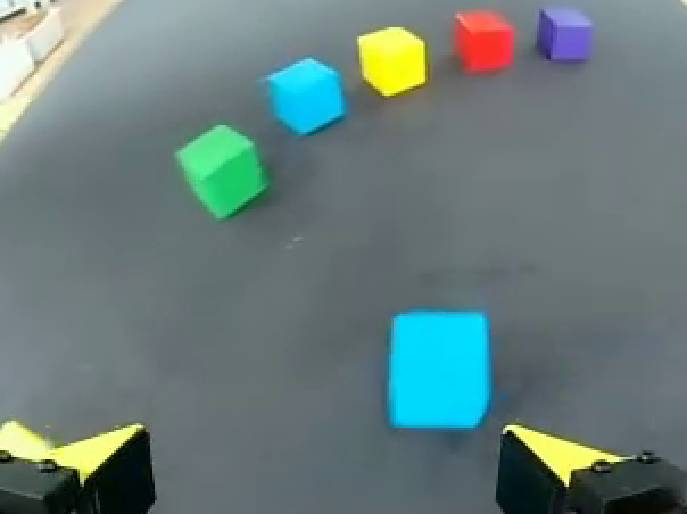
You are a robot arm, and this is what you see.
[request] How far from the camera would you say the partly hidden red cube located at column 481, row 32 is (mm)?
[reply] Its depth is about 276mm.
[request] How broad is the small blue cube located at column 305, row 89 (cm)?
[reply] Just about 4.1cm.
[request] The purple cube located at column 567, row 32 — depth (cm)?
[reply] I'd estimate 28.0cm.
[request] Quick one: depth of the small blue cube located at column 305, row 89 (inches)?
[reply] It's about 10.0in away.
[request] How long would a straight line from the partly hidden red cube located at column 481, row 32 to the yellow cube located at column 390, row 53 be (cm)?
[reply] Approximately 6.6cm.
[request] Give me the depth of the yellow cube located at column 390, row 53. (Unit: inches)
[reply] Around 10.5in.
